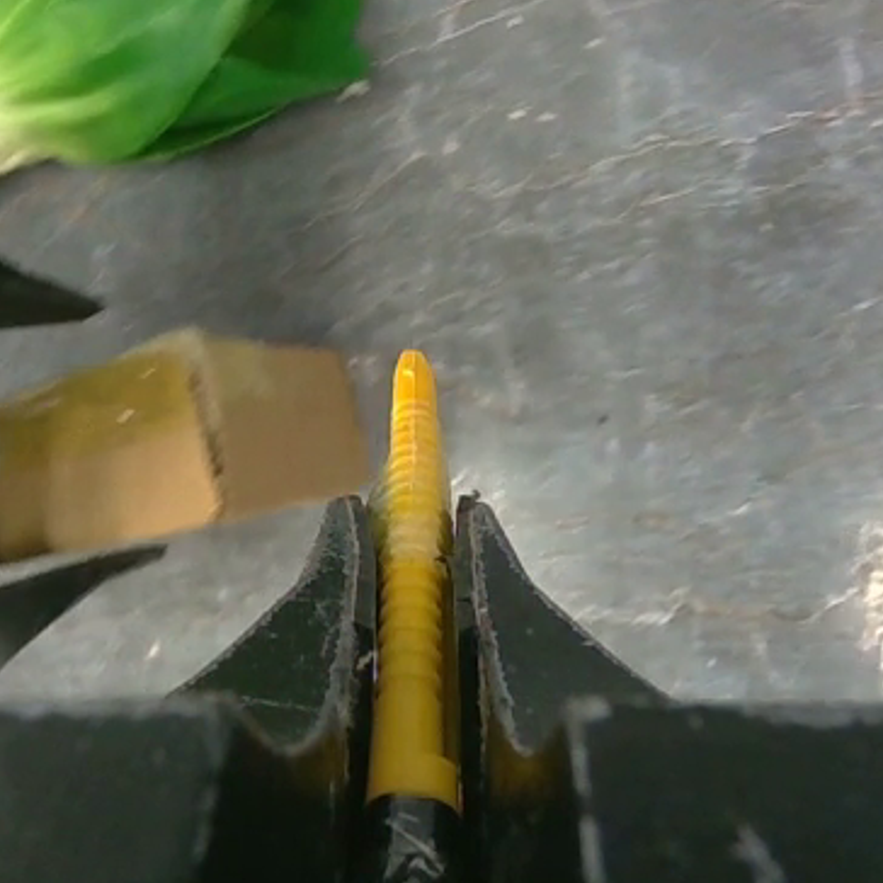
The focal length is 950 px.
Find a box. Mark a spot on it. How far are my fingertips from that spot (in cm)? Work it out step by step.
Where the fingertips would meet: pixel (418, 525), depth ≈ 14.9 cm
Box: pixel (202, 430), depth ≈ 26.2 cm
Ahead = object depth − fingertip depth = 26.2 − 14.9 = 11.3 cm
Right of the fingertips ≈ -6.1 cm
Down from the fingertips ≈ -1.2 cm
Distance = √(ahead² + right² + down²) = √(11.3² + (-6.1)² + (-1.2)²) = 12.9 cm
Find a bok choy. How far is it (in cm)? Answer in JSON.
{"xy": [190, 8], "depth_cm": 29.7}
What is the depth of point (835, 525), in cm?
28.8
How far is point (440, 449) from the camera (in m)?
0.16
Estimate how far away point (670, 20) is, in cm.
30.8
